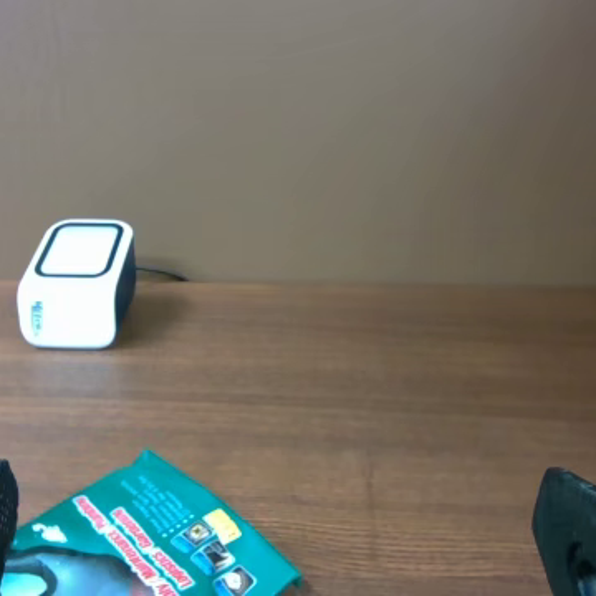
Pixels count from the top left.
**Question:** Starting from the current fingertip position, how should the arm move in the gripper frame to reach the teal packet, in centimetres?
**Answer:** It needs 7.1 centimeters left, 16.2 centimeters down and 13.2 centimeters forward.

